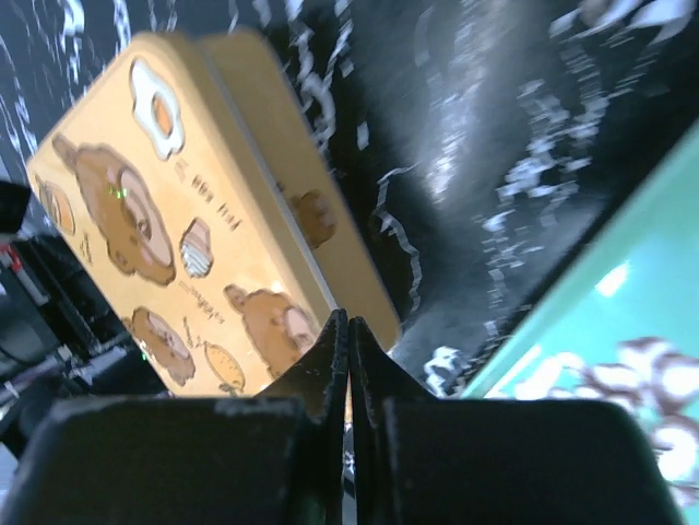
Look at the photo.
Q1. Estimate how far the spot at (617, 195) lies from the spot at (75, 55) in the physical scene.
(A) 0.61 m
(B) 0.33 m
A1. (B)

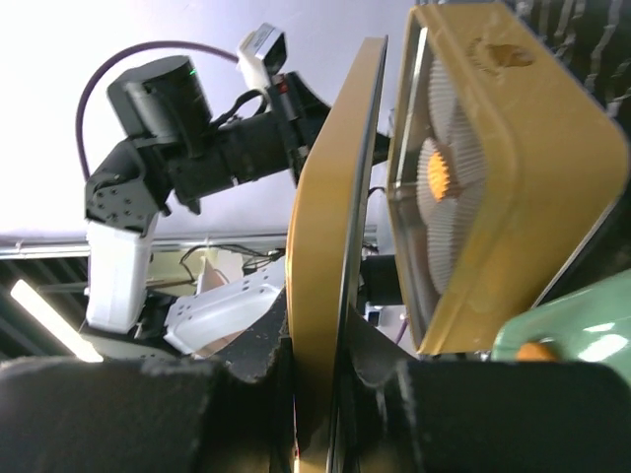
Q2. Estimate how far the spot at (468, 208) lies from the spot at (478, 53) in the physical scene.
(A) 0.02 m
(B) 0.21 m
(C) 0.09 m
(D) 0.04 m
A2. (C)

